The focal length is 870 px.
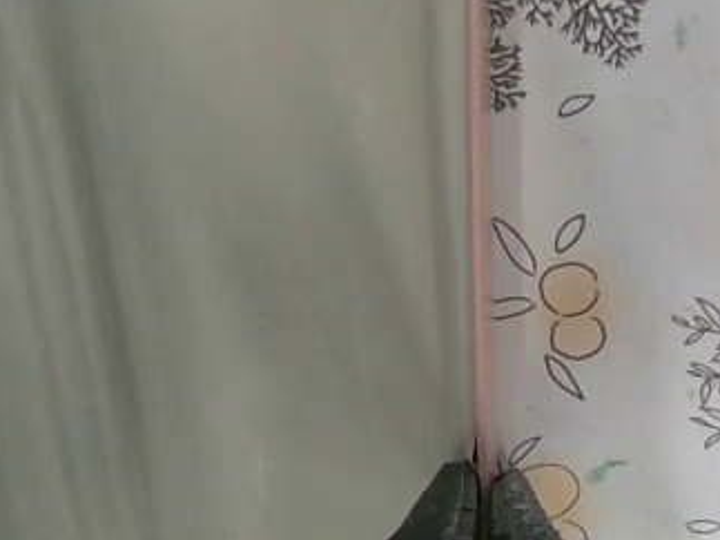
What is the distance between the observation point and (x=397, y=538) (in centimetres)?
10.4

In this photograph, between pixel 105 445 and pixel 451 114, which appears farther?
pixel 105 445

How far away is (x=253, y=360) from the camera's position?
0.15m

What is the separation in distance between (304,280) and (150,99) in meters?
0.04

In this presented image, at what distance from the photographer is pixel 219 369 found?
15.1 centimetres

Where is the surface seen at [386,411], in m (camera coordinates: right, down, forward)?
(0.005, 0.024, 0.146)

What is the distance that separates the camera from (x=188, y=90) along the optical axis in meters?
0.14

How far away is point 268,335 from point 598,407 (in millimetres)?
56

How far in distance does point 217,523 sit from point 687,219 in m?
0.10

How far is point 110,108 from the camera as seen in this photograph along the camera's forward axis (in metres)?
0.15

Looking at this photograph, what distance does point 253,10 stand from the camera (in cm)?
13.6

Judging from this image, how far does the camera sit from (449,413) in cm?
14.5

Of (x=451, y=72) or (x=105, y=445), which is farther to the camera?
(x=105, y=445)

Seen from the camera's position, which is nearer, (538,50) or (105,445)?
(538,50)

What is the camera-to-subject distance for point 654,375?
136 mm

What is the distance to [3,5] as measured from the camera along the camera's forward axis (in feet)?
0.50

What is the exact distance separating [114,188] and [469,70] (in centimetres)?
6.1

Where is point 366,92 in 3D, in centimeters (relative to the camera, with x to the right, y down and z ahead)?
(0.2, -2.6, 13.4)

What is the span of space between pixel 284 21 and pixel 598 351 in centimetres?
7.0

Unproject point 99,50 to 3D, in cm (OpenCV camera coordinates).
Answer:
(-3.9, -3.3, 14.6)

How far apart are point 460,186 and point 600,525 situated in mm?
64
